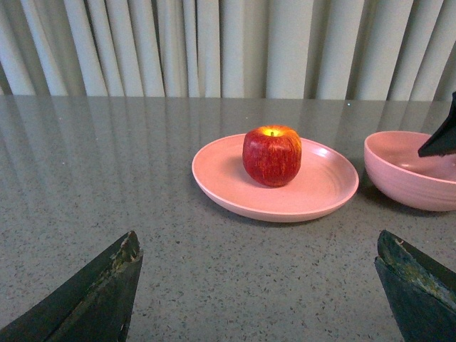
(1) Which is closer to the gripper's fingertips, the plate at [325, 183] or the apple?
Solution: the apple
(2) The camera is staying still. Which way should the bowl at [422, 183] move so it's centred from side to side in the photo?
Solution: left
